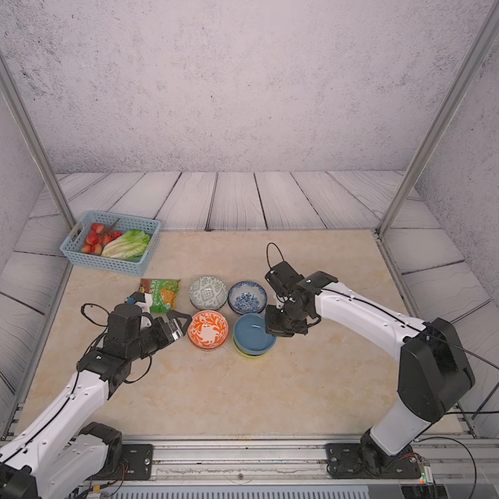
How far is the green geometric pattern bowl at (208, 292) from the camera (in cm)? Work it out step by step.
Edge pixels: (191, 284), (225, 301)
Physical span ≈ 11.5 cm
Apparent span = √((225 - 191)² + (301 - 284)²) = 38 px
Focal length ≈ 320 px
Distance from the camera = focal length · physical span / apparent span = 320 · 11.5 / 38 = 96.8 cm
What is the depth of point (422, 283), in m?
1.059
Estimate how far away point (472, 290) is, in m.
0.852
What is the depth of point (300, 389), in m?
0.861
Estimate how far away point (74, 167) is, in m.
1.060
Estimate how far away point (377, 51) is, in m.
0.815
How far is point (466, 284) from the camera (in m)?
0.863
